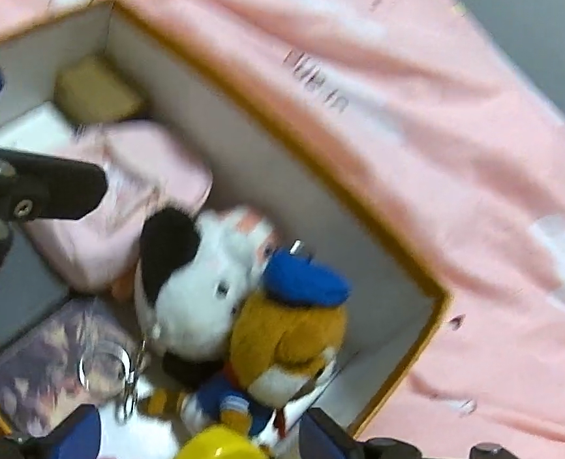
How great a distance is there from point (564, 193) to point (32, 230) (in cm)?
60.1

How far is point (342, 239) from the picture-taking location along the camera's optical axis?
1.060ft

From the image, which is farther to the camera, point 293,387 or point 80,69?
point 80,69

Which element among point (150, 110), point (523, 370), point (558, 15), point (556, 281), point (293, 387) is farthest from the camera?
point (558, 15)

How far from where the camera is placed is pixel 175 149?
1.115 feet

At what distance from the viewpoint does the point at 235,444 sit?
230 mm

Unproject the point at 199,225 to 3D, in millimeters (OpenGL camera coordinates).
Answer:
(-48, 3, -286)

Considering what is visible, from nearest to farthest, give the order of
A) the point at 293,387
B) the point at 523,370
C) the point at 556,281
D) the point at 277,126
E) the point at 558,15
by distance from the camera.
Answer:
the point at 293,387 → the point at 277,126 → the point at 523,370 → the point at 556,281 → the point at 558,15

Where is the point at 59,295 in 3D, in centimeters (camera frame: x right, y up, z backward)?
(-13.7, -3.9, -27.7)

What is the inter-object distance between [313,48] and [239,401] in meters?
0.421

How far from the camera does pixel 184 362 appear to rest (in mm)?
285

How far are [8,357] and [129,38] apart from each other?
24.6 cm

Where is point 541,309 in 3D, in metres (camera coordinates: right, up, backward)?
(0.294, -0.077, -0.487)

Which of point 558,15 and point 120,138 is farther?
point 558,15

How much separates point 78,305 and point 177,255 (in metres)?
0.075

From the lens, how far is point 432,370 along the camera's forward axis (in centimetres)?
38.0

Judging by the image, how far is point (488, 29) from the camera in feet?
5.537

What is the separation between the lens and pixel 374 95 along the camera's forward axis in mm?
535

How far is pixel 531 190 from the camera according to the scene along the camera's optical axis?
0.542 m

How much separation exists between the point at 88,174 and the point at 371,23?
598 millimetres

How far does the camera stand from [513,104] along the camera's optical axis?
22.30 inches

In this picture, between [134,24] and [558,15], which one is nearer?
[134,24]

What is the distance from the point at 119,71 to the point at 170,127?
0.063m
